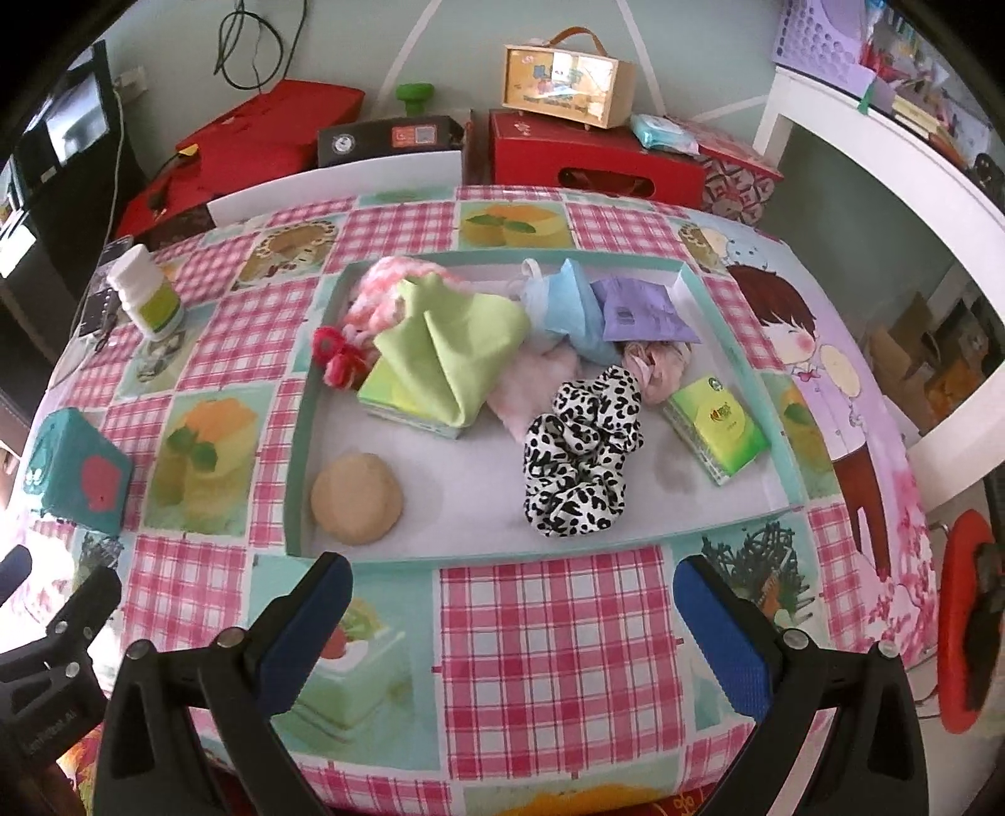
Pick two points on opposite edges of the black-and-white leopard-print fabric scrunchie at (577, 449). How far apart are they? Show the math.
Actual span ≈ 5.5 cm
Edges: (524, 450), (634, 450)
Span in pixels = 634 − 524 = 110 px
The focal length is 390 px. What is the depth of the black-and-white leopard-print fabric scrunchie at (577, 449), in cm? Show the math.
Distance = focal length × actual span / span in pixels = 390 × 5.5 / 110 = 19.5 cm
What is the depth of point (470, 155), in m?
0.510
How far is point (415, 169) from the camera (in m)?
0.391
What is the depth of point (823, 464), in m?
0.219
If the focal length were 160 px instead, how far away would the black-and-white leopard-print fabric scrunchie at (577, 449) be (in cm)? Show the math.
Distance = focal length × actual span / span in pixels = 160 × 5.5 / 110 = 8.0 cm
